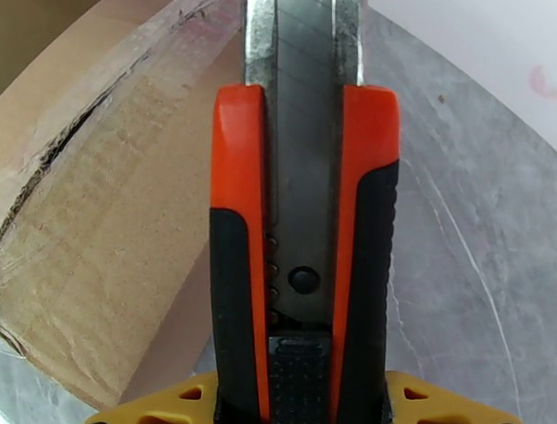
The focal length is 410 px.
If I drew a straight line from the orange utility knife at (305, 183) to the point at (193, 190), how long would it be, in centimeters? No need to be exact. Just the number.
9
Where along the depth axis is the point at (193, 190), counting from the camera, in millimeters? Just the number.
146
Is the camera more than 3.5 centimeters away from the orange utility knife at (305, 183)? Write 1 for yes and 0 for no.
1
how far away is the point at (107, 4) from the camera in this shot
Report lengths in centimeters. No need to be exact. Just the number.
19
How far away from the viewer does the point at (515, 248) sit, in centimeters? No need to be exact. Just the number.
40
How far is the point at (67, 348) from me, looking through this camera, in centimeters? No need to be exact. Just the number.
11
